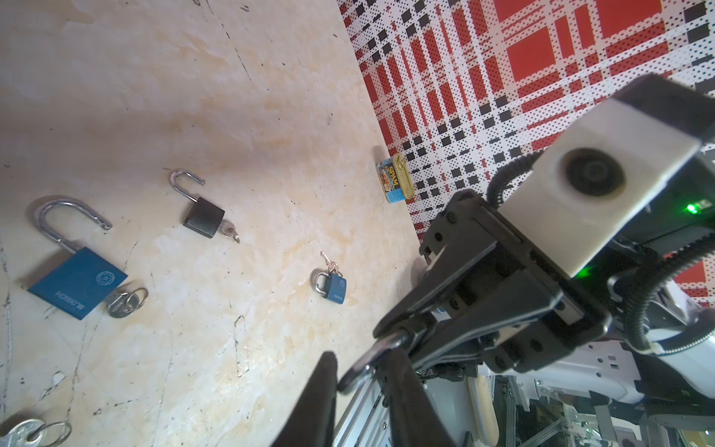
Operator: Sweeping your eyes across this photo in one direction, from which side, left or right, should you start so that the small blue padlock at pixel x=336, y=284 is seen before the larger blue padlock at pixel x=80, y=283?
Robot: Right.
Operator: Which way, right or left in the image, would the dark padlock at pixel x=205, y=216 be shoved if the larger blue padlock at pixel x=80, y=283 were pushed straight into it?
Robot: Right.
Operator: Rotate the picture 90 degrees anticlockwise: which edge, top or bottom, is the dark padlock at pixel x=205, y=216 now closer to?
Robot: Bottom.
Operator: Suppose the small blue padlock at pixel x=336, y=284 were placed in the dark padlock at pixel x=205, y=216's spot. Would it appear smaller in the camera image than it does now?
Robot: No.
Operator: Would the dark padlock at pixel x=205, y=216 need a longer hook than the small blue padlock at pixel x=336, y=284 to pull it in to the camera?
Robot: No.
